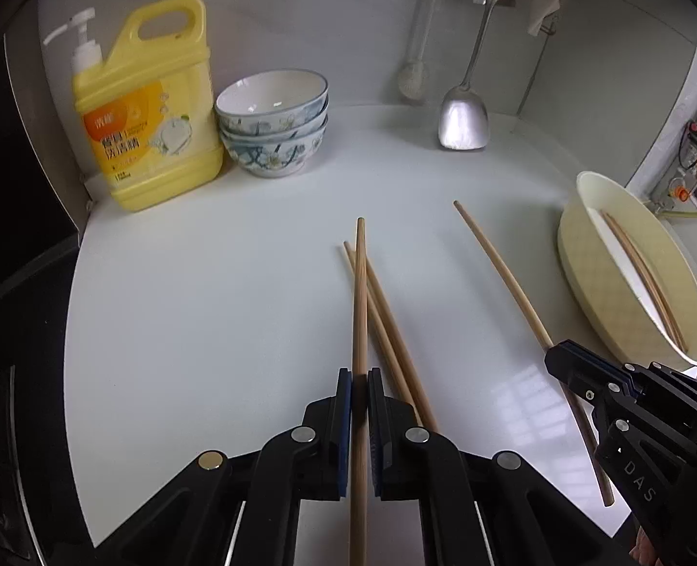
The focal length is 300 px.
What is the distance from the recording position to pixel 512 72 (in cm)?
37.8

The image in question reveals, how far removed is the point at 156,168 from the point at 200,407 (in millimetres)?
235

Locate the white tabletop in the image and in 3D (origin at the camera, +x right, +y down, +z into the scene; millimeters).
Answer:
[190, 318], at (-125, 26, 209)

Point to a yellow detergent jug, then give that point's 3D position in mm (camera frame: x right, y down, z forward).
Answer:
(148, 110), at (-183, -161, 192)

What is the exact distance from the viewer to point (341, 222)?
0.914ft

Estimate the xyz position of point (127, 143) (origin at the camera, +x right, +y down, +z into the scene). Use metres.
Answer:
(-0.212, -0.138, 0.203)

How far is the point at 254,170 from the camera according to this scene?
292mm

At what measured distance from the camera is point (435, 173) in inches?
13.64

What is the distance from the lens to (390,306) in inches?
9.02

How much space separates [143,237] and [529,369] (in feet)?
1.267

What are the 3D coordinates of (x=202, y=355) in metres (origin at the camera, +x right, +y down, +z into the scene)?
(-0.107, 0.051, 0.193)

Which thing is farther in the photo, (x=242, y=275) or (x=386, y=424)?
(x=242, y=275)

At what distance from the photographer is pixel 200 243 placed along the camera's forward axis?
25.3 centimetres

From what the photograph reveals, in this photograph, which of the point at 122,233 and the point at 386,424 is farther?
the point at 122,233

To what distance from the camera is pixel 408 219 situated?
28.9 cm

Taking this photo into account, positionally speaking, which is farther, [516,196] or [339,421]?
[516,196]

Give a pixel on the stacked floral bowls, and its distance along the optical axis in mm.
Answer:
(274, 125), 237 mm

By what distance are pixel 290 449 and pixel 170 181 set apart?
12.07 inches

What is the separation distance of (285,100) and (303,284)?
0.216 meters

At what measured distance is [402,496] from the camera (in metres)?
0.060
